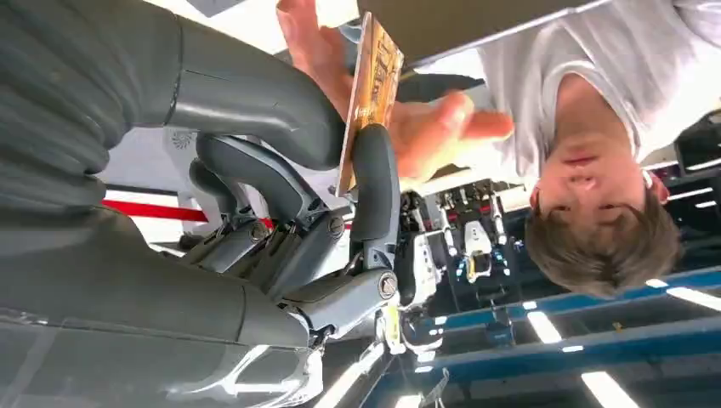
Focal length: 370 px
Which is the more faraway one, the surface at column 275, row 48 or the surface at column 405, row 325?
the surface at column 405, row 325
Which is the more faraway one, the surface at column 184, row 200 or the surface at column 263, row 20?
the surface at column 184, row 200
If I'm looking through this camera, how far away is the surface at column 482, row 243 (m)? Round it.
approximately 4.0 metres
For the log: distance between the surface at column 405, row 325 and the surface at column 275, row 48 (m)? Round it.
approximately 1.8 metres
For the log: distance between the surface at column 482, row 243 and the surface at column 263, row 20 (m)? Round it.
approximately 3.8 metres
